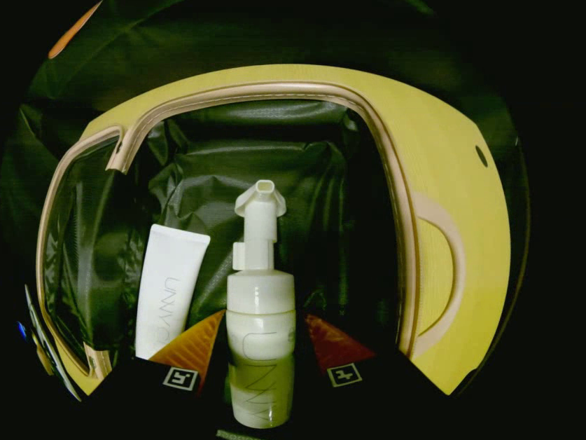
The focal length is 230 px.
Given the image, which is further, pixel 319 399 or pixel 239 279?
pixel 239 279

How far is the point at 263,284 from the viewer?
104 mm

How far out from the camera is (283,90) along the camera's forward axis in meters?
0.196

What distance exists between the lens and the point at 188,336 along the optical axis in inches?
3.77

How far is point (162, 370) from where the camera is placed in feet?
0.196

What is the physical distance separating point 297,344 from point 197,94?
262mm

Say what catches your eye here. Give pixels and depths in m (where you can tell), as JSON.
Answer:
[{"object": "white tube", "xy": [168, 284]}, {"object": "white pump bottle", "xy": [260, 326], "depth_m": 0.095}]

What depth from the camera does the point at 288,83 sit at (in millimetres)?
193

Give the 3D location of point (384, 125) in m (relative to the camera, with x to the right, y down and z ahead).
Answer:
(0.079, -0.090, 0.168)

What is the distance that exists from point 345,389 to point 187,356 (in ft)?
0.229

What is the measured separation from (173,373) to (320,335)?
0.075 metres

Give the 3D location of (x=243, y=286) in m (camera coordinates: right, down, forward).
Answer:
(-0.023, 0.036, 0.104)

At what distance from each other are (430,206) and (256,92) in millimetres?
243

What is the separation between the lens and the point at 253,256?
113 mm

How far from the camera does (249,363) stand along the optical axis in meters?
0.093

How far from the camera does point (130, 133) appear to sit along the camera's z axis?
189mm

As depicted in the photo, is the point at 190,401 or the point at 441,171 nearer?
the point at 190,401

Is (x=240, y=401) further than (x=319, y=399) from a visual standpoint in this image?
Yes
